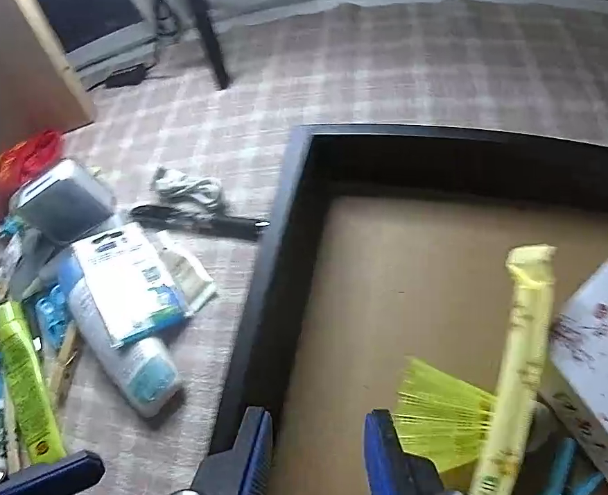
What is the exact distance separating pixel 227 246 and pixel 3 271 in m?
0.253

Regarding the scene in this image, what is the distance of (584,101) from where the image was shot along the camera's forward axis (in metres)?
0.269

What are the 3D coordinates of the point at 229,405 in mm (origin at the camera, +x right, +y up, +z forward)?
(-36, -75, 193)

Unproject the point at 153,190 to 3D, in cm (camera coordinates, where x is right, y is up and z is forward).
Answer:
(-12.7, 5.1, 34.4)

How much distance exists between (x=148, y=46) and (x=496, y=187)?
0.447 m

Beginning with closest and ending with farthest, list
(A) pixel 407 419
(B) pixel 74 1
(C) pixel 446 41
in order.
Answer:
(A) pixel 407 419 → (C) pixel 446 41 → (B) pixel 74 1

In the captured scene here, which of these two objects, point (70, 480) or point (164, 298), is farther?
point (164, 298)

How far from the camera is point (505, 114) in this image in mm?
282

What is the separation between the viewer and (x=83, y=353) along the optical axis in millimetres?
292

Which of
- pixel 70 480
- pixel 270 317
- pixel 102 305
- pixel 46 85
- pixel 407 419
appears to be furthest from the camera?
pixel 46 85

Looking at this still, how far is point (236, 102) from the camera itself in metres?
0.366

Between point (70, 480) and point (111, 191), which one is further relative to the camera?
point (111, 191)

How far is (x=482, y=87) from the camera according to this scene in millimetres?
299

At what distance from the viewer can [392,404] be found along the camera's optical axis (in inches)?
8.37

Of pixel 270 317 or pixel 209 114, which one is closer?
pixel 270 317

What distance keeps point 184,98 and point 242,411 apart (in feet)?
1.032

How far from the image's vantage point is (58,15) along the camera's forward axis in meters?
0.451

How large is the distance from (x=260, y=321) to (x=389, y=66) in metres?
0.247

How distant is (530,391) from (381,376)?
86mm

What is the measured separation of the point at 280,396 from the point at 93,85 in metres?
0.465

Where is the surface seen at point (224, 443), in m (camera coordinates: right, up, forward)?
(-0.039, -0.093, 0.186)

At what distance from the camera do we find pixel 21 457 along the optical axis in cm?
26.6

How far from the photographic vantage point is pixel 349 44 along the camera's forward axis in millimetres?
363
